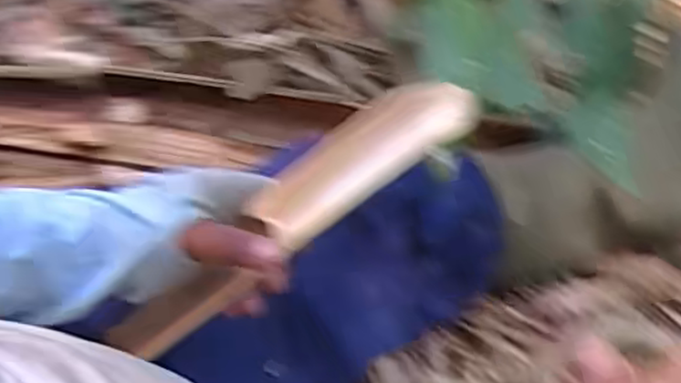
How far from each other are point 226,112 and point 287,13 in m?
0.179

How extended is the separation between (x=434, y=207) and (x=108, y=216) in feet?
1.091

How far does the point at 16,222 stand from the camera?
0.448 m

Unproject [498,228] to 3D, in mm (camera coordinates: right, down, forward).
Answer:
(152, 35, 700)

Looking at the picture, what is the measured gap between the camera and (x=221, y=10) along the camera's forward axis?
88.2cm

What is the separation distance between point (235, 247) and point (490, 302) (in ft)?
1.389

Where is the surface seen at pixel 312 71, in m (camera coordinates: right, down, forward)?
(-0.031, -0.135, 0.819)

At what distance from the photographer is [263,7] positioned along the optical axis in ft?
2.928

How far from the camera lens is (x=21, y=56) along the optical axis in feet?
2.510

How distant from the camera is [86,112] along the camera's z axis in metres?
0.786

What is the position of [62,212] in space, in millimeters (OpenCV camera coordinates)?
(-172, 13, 451)

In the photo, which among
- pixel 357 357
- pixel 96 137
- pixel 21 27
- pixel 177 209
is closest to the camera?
pixel 177 209

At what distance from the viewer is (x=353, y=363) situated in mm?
664

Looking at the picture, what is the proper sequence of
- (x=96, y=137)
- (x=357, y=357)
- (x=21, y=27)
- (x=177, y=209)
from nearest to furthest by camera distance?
1. (x=177, y=209)
2. (x=357, y=357)
3. (x=96, y=137)
4. (x=21, y=27)

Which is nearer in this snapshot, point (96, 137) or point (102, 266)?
point (102, 266)

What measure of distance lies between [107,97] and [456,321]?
1.491ft

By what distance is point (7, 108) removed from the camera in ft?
2.513

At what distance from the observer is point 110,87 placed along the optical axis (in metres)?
0.808

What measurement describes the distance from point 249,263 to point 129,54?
48.9cm

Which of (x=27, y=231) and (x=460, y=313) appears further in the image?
(x=460, y=313)

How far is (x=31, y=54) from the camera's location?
0.769 m

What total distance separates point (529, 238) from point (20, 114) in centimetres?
53.6

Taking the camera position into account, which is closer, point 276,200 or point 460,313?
point 276,200
